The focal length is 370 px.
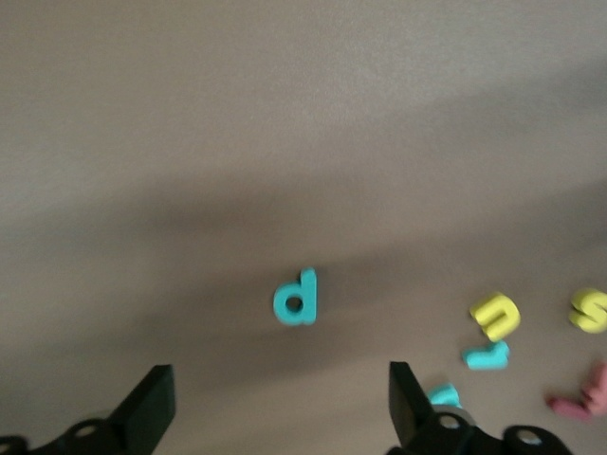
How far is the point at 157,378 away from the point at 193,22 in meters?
0.166

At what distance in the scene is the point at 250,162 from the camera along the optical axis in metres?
0.200

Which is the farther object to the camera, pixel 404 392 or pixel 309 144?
pixel 309 144

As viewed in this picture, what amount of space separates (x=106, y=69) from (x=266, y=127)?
8.5cm

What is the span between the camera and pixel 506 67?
0.645ft

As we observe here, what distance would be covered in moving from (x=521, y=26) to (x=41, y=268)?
0.294m

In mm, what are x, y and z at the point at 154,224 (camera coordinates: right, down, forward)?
(-85, -4, 204)

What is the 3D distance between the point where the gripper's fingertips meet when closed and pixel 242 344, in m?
0.066

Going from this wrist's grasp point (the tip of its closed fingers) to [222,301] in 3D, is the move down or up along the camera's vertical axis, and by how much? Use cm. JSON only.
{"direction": "up", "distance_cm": 2.1}

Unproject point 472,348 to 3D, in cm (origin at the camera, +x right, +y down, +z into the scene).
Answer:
(10.6, 7.5, 23.3)

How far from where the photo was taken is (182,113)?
192 millimetres

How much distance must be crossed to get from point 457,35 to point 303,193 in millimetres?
116

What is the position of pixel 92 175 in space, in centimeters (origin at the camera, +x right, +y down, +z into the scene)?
(-11.5, -3.0, 19.6)

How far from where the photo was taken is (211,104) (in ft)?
0.629

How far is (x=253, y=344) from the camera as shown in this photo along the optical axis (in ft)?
0.735

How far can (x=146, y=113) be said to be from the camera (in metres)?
0.191

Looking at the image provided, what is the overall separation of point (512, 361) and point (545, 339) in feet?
0.083

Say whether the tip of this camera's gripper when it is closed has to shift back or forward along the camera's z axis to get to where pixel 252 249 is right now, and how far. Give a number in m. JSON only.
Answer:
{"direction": "forward", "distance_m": 0.046}

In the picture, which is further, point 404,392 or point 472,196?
point 472,196

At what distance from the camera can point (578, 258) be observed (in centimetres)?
22.4

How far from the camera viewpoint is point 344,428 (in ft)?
0.793

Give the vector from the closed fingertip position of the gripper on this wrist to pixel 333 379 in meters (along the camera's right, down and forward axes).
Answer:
(0.027, 0.032, 0.068)

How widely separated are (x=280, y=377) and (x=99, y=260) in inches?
5.05

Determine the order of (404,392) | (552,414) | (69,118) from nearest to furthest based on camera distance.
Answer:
(404,392) < (69,118) < (552,414)

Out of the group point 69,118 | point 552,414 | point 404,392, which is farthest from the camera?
point 552,414

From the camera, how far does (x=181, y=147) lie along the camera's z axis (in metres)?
0.196
